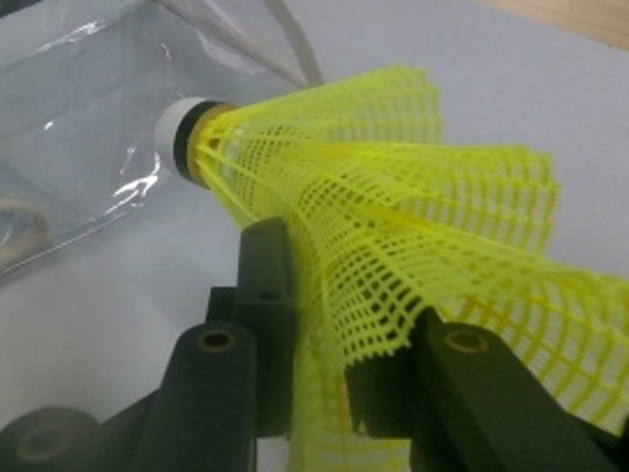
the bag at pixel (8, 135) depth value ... 30 cm
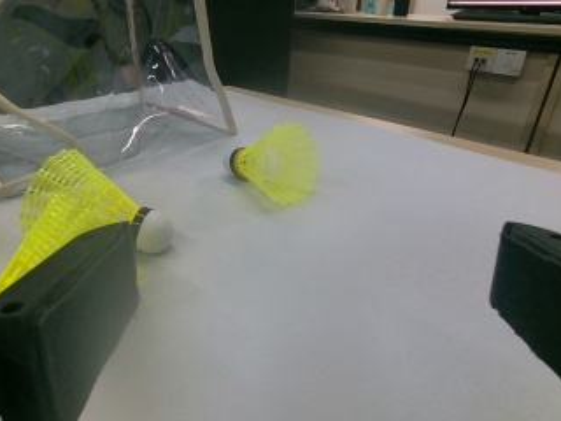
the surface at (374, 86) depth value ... 160 cm
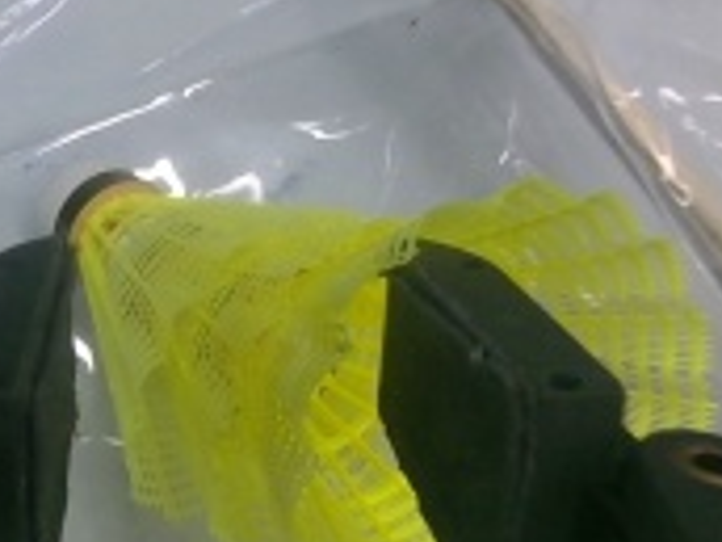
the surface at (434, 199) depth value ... 24 cm
